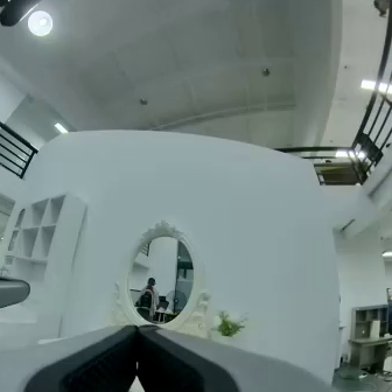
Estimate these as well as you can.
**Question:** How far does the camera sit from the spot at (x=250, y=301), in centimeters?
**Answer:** 85.4 centimeters

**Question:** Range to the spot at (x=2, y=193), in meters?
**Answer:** 1.881 meters

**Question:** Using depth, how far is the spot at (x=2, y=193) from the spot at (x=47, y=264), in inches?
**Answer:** 95.0 inches

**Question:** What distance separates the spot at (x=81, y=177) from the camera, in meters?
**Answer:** 1.743 meters

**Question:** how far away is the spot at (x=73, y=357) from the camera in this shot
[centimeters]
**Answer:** 4.0 centimeters

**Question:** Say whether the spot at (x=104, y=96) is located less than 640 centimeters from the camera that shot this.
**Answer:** yes

